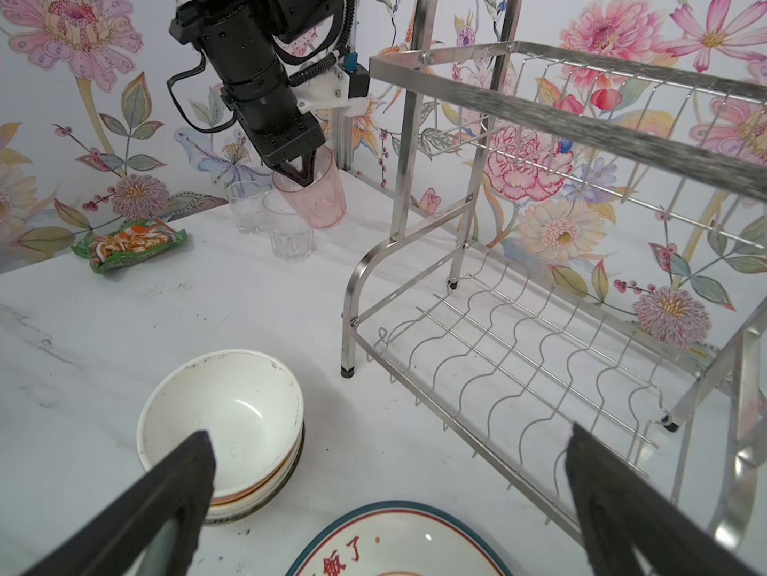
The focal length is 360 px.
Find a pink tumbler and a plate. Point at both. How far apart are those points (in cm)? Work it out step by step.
Pink tumbler: pixel (320, 202), depth ≈ 43.1 cm
Plate: pixel (398, 541), depth ≈ 29.3 cm
Gap across the image ≈ 28.8 cm
Depth gap = 43.1 - 29.3 = 13.8 cm
Distance = √(gap across the image² + depth gap²) = √(28.8² + 13.8²) = 31.9 cm
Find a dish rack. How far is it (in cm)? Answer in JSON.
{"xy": [501, 347], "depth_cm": 49.3}
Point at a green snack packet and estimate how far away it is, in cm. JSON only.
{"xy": [120, 250], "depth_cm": 52.4}
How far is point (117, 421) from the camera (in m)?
0.367
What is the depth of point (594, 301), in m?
0.604
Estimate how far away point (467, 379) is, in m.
0.447
